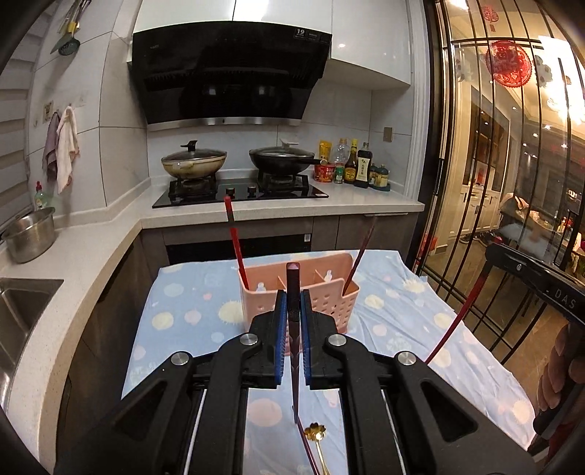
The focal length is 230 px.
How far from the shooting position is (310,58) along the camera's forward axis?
2.555ft

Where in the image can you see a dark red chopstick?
(292, 292)

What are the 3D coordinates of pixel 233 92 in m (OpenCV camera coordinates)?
(-0.304, -0.735, 0.943)

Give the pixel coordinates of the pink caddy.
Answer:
(314, 292)

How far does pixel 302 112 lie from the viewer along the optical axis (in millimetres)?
1138

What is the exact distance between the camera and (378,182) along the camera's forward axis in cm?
122.7

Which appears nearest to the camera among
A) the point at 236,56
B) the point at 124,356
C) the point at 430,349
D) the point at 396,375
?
the point at 396,375

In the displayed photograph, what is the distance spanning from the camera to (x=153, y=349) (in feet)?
0.97

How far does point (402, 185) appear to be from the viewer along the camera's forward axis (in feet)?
3.86

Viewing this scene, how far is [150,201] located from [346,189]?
97.3 cm

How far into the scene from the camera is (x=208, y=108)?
984 mm

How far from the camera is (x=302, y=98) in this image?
3.452 ft

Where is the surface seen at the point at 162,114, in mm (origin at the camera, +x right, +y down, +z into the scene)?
(-688, -647, 912)

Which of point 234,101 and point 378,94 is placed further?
point 378,94

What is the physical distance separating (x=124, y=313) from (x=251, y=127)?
1.13 m

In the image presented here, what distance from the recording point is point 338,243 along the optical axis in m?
0.99

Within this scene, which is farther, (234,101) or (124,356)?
(234,101)

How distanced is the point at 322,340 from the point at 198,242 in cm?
79.9

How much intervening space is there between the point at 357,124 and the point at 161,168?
1288 millimetres
